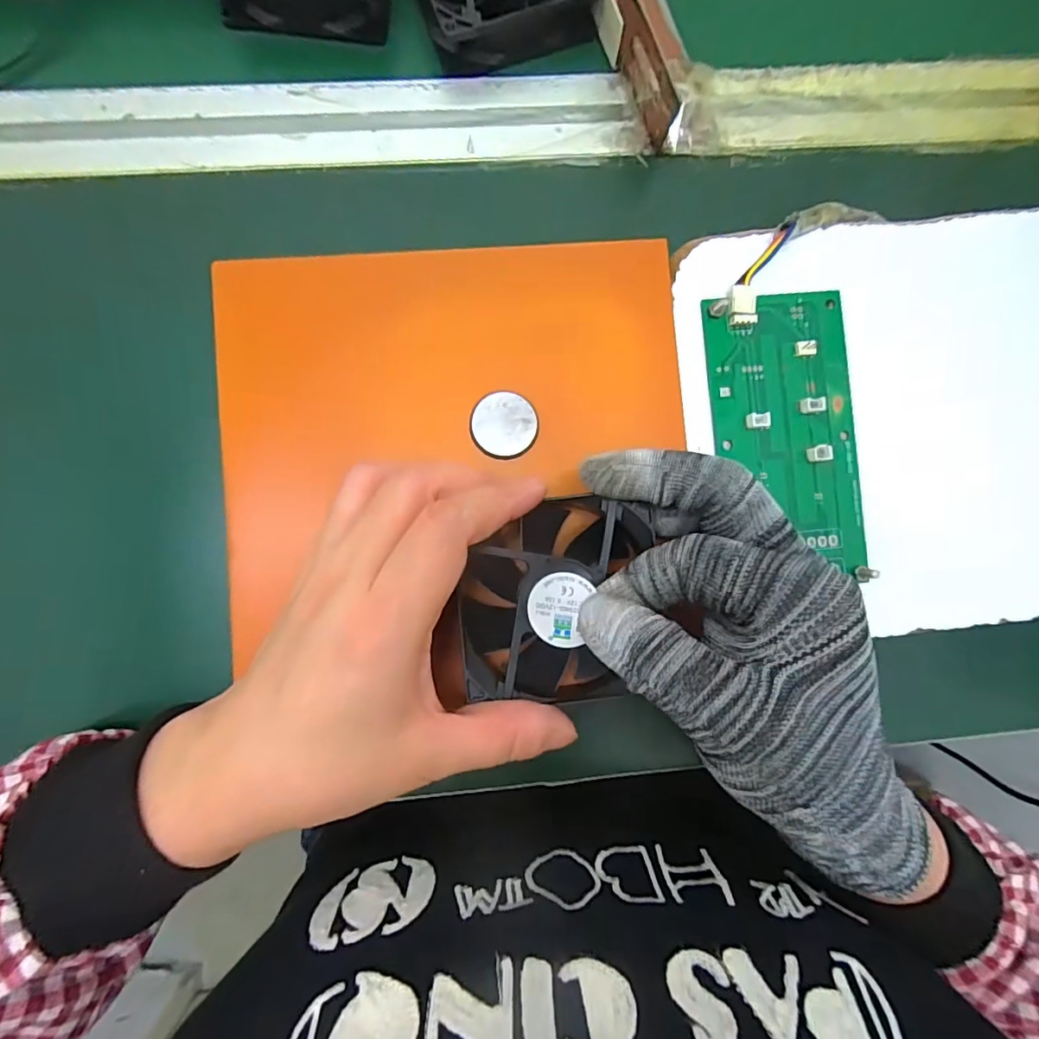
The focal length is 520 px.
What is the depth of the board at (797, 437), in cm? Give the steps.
Endpoints: (827, 290), (860, 580)
Physical size ≈ 13.2 cm
Size in pixels = √((860 − 827)² + (580 − 290)²) = 292 px
Distance = focal length × physical size ÷ size in pixels = 520 × 13.2 ÷ 292 = 23.5 cm
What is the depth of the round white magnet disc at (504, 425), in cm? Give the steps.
Endpoints: (469, 425), (539, 425)
Physical size ≈ 3.0 cm
Size in pixels = 539 − 469 = 70 px
Distance = focal length × physical size ÷ size in pixels = 520 × 3.0 ÷ 70 = 22.3 cm
